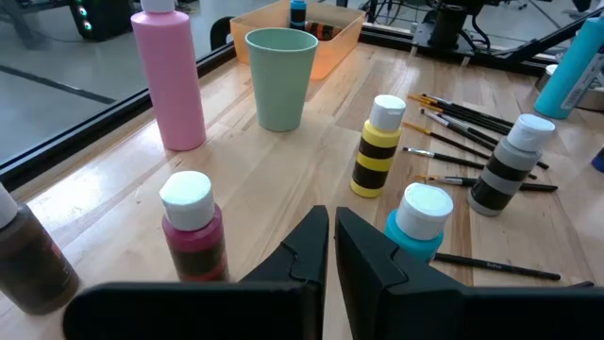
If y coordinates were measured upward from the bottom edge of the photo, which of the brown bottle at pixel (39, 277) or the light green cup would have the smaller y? the brown bottle
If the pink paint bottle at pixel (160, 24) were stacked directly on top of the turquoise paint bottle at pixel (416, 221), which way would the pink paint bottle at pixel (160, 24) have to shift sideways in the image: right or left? right
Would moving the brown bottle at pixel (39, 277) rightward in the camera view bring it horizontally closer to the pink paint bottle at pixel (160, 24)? yes
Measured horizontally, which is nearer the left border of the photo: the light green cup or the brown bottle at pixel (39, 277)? the brown bottle
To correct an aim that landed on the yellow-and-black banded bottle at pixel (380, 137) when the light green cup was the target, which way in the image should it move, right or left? left
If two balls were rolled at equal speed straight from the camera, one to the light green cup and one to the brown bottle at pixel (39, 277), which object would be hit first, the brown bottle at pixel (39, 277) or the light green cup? the brown bottle
